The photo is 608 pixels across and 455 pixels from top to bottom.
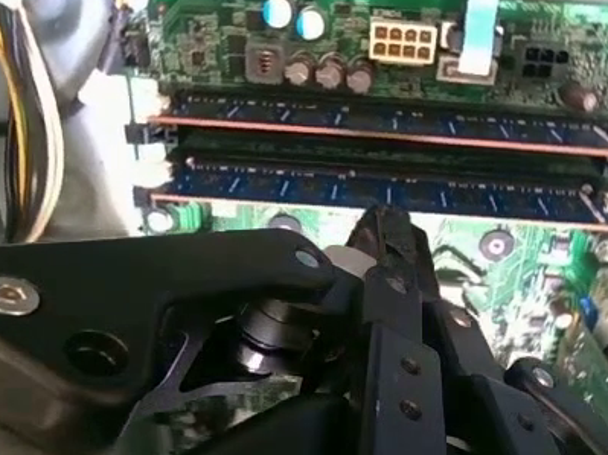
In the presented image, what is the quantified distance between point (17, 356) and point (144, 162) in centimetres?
13.7

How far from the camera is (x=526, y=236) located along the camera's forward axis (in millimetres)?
204

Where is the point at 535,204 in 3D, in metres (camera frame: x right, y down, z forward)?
(0.069, -0.007, 0.174)

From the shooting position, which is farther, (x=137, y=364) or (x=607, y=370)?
(x=607, y=370)

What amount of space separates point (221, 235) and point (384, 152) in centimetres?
10.4

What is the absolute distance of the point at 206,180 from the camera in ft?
0.607

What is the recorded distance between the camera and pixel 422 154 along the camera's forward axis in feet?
0.629

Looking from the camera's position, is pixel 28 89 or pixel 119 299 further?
pixel 28 89

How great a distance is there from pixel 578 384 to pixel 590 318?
0.023 m

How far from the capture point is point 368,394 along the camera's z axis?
7.9cm

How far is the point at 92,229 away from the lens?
0.764 feet

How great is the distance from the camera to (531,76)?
170mm

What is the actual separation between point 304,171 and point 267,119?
25 millimetres

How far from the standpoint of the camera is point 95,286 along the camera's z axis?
80mm

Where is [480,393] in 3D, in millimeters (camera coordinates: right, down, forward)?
(28, 26, 92)

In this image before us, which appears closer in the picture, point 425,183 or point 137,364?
point 137,364

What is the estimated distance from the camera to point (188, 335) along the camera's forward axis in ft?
0.314

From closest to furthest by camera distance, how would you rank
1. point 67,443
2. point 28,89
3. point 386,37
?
1. point 67,443
2. point 386,37
3. point 28,89

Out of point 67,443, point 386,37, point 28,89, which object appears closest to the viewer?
point 67,443

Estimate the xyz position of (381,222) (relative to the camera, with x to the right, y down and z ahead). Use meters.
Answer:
(0.019, -0.001, 0.145)

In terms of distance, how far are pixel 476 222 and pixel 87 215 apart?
0.461 feet

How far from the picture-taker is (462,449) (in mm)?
86

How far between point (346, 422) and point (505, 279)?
0.484 feet
